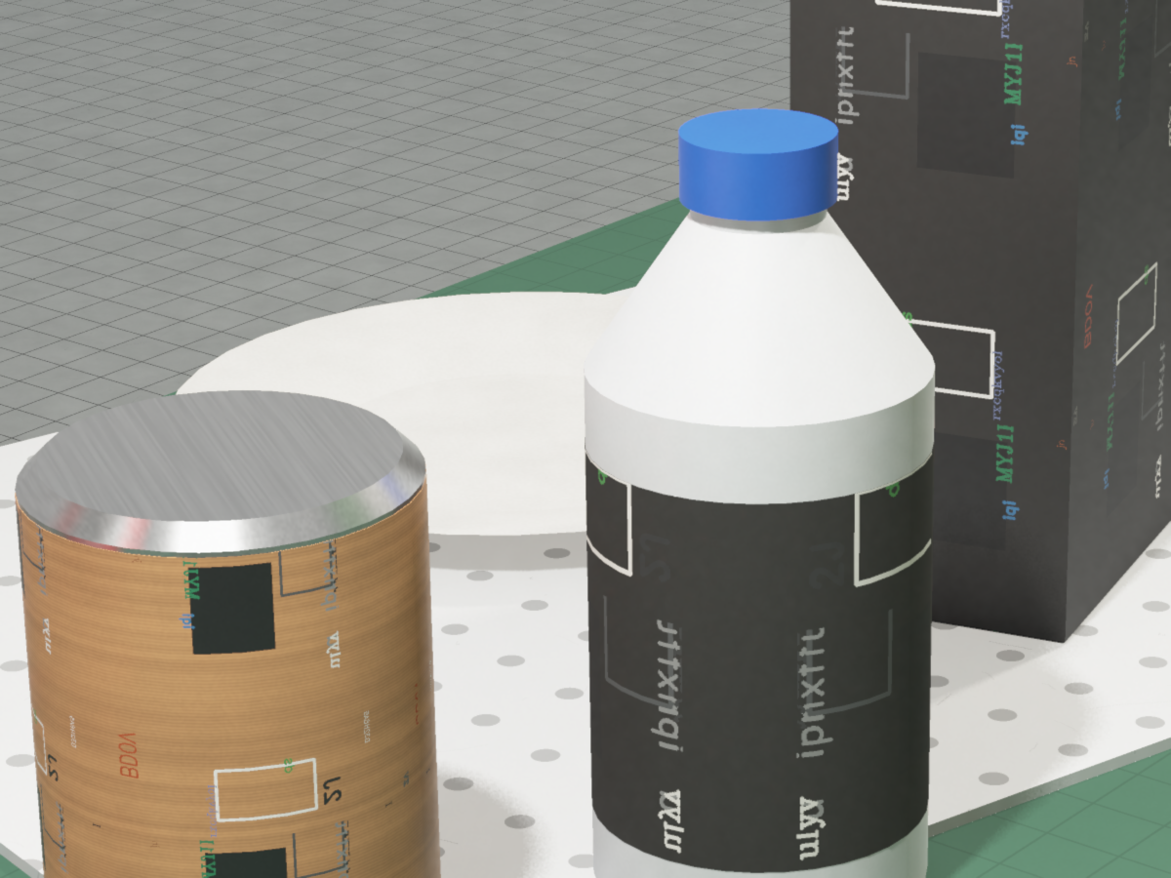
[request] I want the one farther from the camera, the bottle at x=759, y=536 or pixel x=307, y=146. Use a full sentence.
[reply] Given the bottle at x=759, y=536 and pixel x=307, y=146, the farther one from the lens is pixel x=307, y=146.
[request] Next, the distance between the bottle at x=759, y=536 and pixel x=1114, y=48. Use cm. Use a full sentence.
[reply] From the bottle at x=759, y=536 to pixel x=1114, y=48 it is 19cm.
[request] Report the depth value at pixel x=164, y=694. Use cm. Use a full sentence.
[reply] The range from the camera to pixel x=164, y=694 is 67cm.
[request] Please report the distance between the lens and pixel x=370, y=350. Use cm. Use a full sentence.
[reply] Pixel x=370, y=350 appears at a camera distance of 104cm.
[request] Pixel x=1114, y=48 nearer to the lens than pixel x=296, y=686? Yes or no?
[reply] no
